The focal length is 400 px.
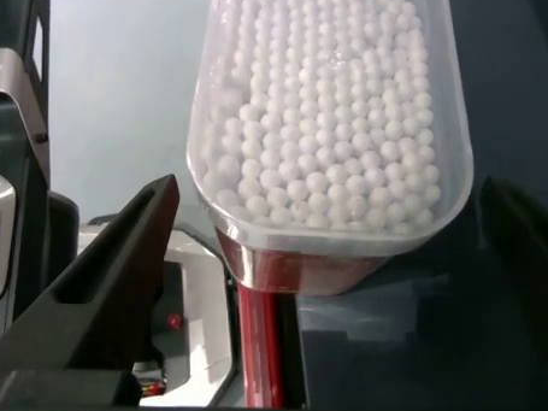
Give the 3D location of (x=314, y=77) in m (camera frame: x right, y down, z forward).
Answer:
(0.011, -0.033, 0.100)

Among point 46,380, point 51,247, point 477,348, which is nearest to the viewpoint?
point 46,380

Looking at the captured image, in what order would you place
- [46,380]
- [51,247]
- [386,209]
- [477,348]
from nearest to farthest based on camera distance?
[46,380] < [386,209] < [477,348] < [51,247]

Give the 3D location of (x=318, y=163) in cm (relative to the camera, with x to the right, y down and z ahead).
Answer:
(1.0, -1.0, 9.1)

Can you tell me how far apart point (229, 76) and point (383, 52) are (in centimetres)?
4.0

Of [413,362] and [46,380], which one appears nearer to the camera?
[46,380]

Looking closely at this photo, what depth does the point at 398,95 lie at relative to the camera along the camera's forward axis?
0.095 meters

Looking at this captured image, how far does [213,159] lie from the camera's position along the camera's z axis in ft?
0.291

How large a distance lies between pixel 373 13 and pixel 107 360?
0.105 metres

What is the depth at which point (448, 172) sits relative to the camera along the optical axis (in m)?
0.089

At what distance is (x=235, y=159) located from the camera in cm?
8.9

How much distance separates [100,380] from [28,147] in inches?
14.12

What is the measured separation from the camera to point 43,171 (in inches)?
14.72

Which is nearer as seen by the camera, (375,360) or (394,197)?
(394,197)

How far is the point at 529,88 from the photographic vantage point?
177 mm

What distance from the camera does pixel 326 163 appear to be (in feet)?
0.296

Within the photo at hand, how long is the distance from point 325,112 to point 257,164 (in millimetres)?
23

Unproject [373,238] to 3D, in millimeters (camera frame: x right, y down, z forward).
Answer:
(22, 7, 84)

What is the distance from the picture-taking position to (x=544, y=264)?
0.085 m

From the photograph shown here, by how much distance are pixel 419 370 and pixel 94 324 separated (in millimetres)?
115

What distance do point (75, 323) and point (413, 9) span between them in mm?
109

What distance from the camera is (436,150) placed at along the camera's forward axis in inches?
3.58

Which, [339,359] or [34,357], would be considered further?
[339,359]
